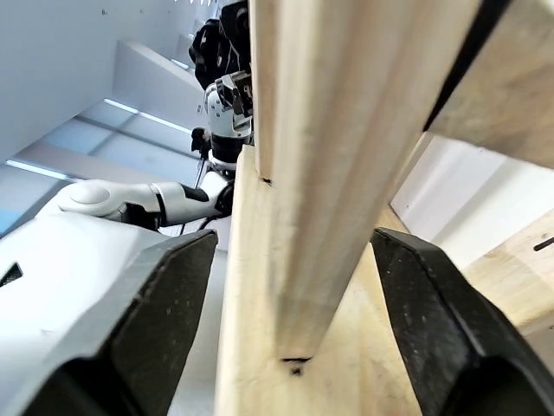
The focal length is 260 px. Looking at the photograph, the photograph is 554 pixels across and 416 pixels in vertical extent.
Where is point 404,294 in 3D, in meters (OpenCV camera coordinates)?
(0.033, 0.020, 0.074)

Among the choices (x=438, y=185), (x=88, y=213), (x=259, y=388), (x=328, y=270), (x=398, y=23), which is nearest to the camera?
(x=398, y=23)

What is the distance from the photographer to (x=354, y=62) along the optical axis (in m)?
0.04

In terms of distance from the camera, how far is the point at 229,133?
393 millimetres

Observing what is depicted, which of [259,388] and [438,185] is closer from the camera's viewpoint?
[259,388]

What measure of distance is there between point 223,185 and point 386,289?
1.297ft

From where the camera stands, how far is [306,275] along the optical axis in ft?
0.23

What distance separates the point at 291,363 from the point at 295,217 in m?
0.07

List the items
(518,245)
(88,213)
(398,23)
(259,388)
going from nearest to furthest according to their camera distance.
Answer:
1. (398,23)
2. (259,388)
3. (518,245)
4. (88,213)

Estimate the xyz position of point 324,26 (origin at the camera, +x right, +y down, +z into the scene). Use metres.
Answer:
(0.006, -0.031, 0.041)

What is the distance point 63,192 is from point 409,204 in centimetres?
40.0

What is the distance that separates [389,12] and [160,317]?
0.07 meters

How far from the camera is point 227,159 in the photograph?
1.421 feet

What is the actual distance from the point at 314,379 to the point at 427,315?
0.194 ft

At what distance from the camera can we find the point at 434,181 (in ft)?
0.72

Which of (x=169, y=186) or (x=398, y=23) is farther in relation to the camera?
(x=169, y=186)

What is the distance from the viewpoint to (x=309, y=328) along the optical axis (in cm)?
8.9

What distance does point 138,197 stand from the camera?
376mm

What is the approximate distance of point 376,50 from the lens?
0.04 m

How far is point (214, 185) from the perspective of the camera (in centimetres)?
45.0

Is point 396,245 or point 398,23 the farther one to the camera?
point 396,245

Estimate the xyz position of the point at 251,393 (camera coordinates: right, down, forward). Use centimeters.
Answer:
(-1.3, 6.2, 9.5)

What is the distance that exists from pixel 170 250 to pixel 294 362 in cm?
6.8
